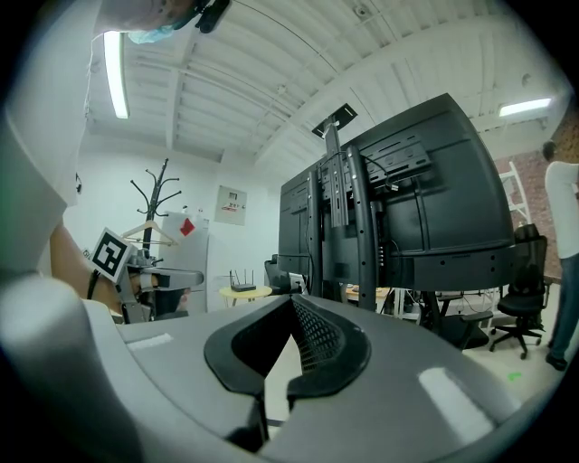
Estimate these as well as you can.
Q: Compare the depth of the surface at x=227, y=149 and the surface at x=170, y=204. Which is farther?
A: surface at x=227, y=149
Q: Does the surface at x=182, y=131 lie beyond 0.8 metres of the camera? Yes or no?
A: Yes.
Q: hey which is further back, the surface at x=244, y=185 or the surface at x=163, y=257
A: surface at x=244, y=185
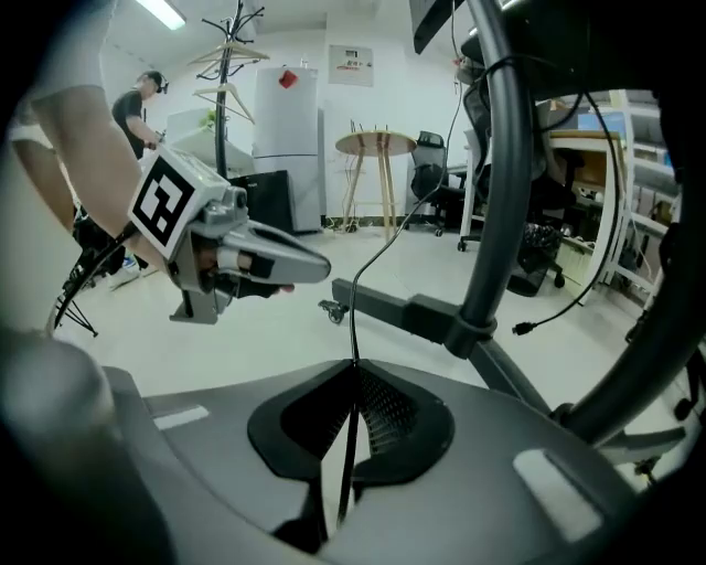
Q: Compare the depth of the surface at x=288, y=138 and the surface at x=395, y=187. Which is farther?
A: surface at x=395, y=187
Q: Does the surface at x=382, y=260 lie beyond 0.4 metres of the camera? Yes or no?
A: Yes.
Q: hey which is further back, the surface at x=209, y=331 or the surface at x=207, y=220
A: surface at x=209, y=331
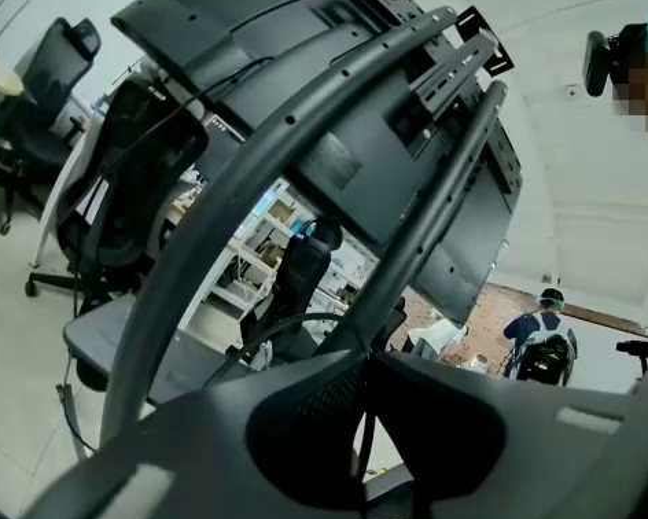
Q: Compare the depth of the surface at x=512, y=291 and the surface at x=364, y=140. Which is farther?
A: surface at x=512, y=291
Q: Does the surface at x=357, y=85 lie beyond 0.08 metres of the camera? Yes or no?
A: Yes.
Q: hey which is further back, the surface at x=499, y=175 or the surface at x=306, y=137
A: surface at x=499, y=175
